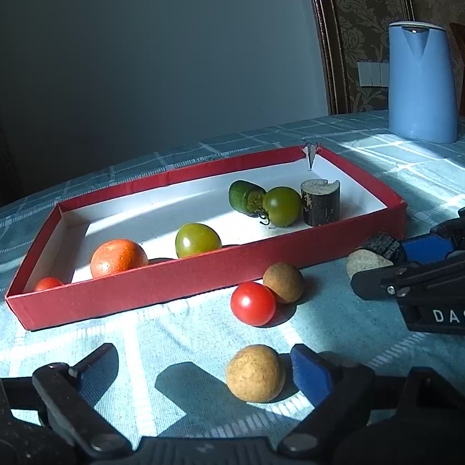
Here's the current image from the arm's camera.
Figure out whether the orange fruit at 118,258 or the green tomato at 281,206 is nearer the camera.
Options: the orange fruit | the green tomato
the orange fruit

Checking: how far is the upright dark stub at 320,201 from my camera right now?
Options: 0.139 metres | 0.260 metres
0.260 metres

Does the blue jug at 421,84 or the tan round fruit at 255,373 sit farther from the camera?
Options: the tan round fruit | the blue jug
the blue jug

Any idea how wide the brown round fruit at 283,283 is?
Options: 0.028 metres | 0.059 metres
0.028 metres

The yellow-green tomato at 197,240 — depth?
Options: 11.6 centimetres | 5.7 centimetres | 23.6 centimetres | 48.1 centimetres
23.6 centimetres

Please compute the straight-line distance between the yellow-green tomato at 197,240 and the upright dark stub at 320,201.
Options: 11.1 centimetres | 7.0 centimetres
11.1 centimetres

